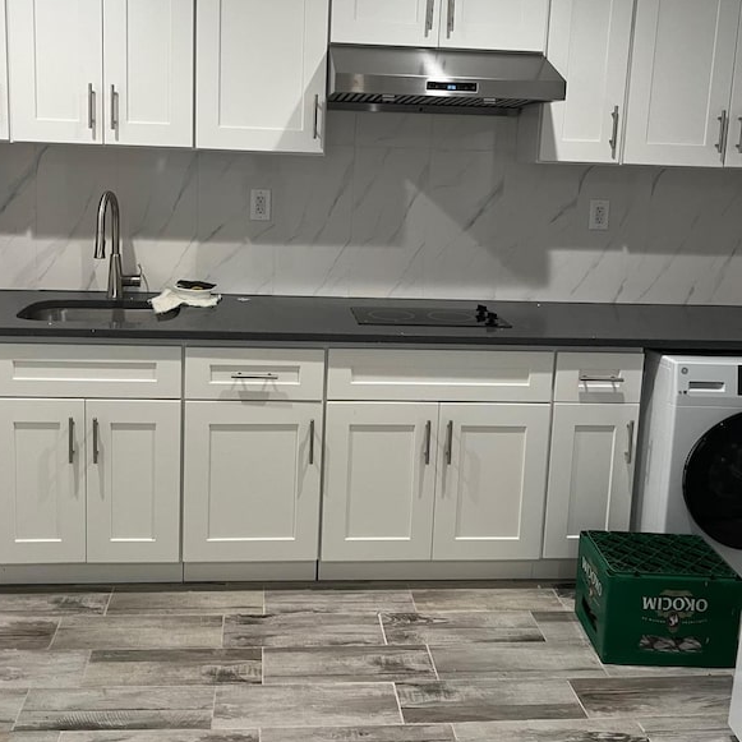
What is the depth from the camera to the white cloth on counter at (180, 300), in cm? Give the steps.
Opposite edges: (151, 303), (220, 294)
Real size parallel to the image plane ~ 24.8 cm
Apparent size = sqrt((220 - 151)**2 + (303 - 294)**2) = 70 px
Focal length ~ 790 px
Depth = focal length * real size / apparent size = 790 * 24.8 / 70 = 279.9 cm
